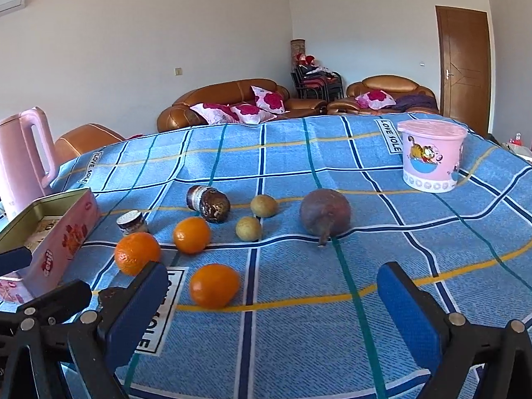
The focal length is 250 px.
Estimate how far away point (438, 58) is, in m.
2.887
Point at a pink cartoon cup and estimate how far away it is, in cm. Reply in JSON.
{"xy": [430, 142], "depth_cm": 26.5}
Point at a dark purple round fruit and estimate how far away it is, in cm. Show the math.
Pixel: (324, 208)
Edges: (311, 191), (339, 234)
Span in pixels = sqrt((339 - 311)**2 + (234 - 191)**2) = 51 px
Physical span ~ 4.8 cm
Depth = focal length * physical span / span in pixels = 250 * 4.8 / 51 = 23.5 cm
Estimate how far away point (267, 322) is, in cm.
15.7
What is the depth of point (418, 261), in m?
0.182
